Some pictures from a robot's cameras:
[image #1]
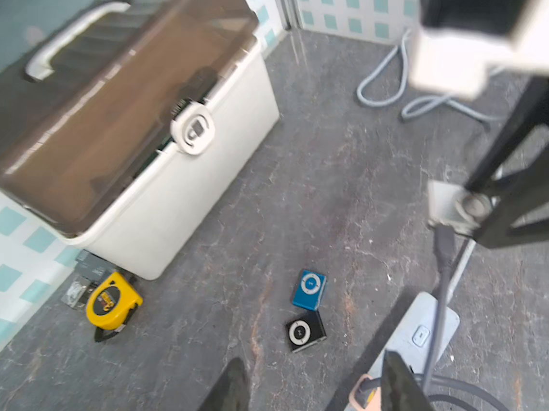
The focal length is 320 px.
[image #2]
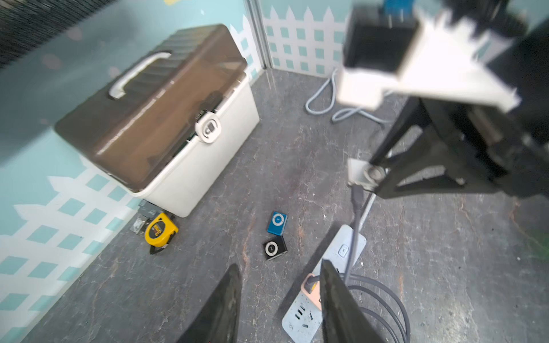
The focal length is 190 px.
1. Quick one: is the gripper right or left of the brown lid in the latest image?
right
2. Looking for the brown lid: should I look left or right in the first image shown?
left
